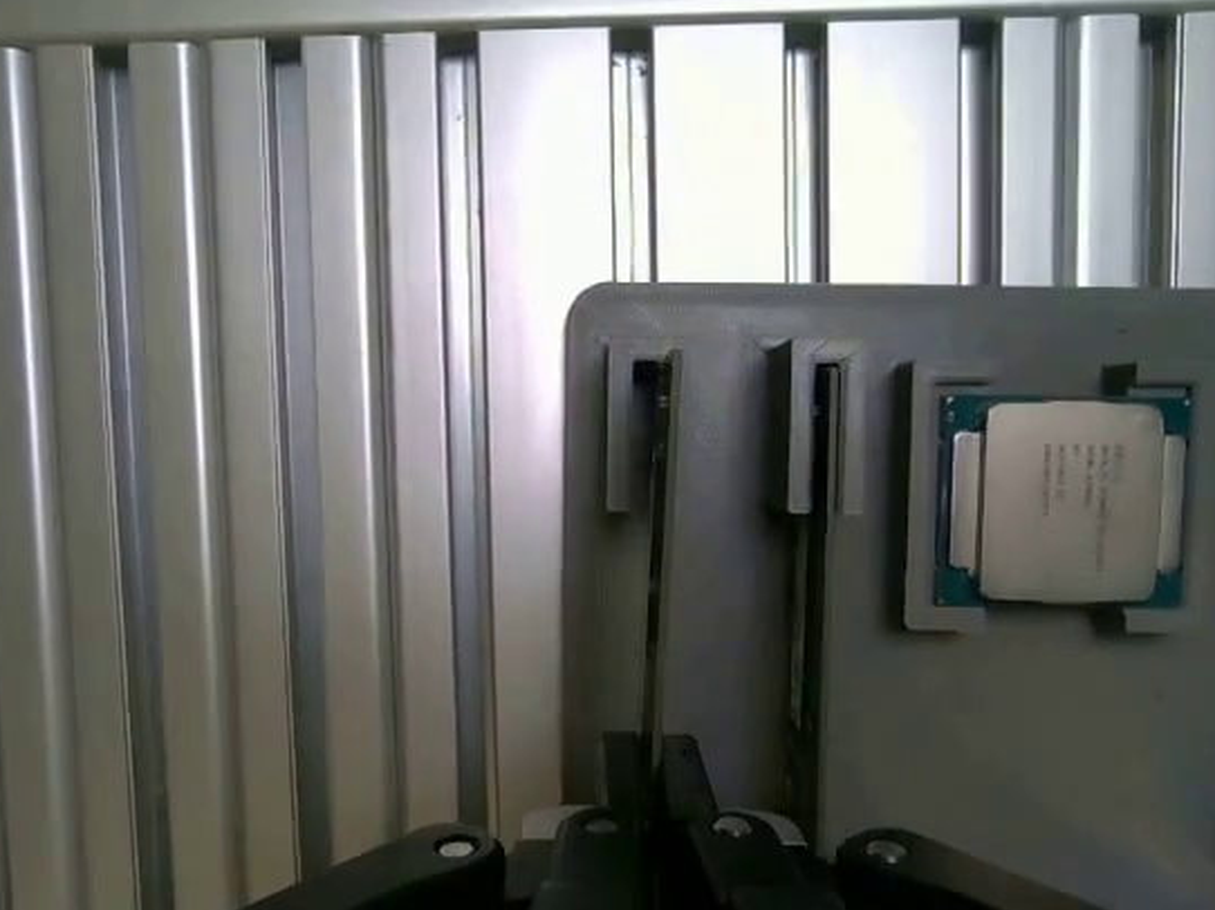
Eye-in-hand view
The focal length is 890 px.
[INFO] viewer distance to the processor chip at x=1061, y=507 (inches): 7
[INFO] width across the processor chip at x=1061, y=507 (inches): 2
